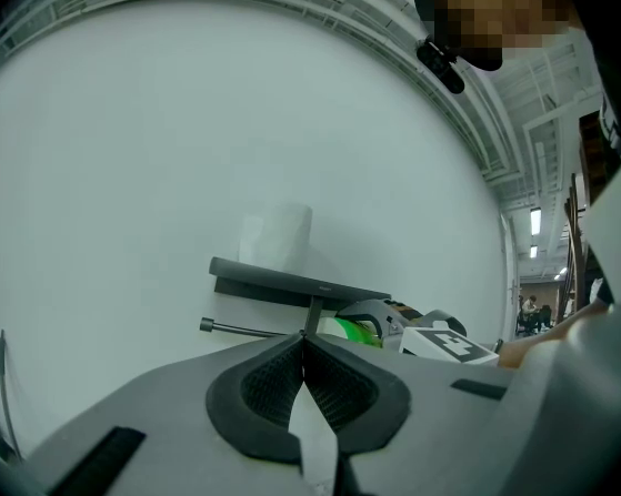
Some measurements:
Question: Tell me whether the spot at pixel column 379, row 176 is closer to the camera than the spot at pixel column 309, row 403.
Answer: No.

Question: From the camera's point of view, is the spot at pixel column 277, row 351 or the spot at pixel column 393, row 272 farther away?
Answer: The spot at pixel column 393, row 272.

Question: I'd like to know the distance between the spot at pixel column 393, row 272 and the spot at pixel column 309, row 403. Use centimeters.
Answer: 36.9 cm.

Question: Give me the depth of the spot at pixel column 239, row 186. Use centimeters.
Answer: 28.0 cm.

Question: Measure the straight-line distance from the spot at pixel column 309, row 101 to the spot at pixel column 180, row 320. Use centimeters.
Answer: 58.7 cm.

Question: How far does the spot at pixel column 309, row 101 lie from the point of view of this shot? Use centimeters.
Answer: 38.1 cm.

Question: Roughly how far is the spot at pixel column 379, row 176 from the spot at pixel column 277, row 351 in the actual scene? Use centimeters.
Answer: 48.9 cm.

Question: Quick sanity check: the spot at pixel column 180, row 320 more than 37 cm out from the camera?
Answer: No.

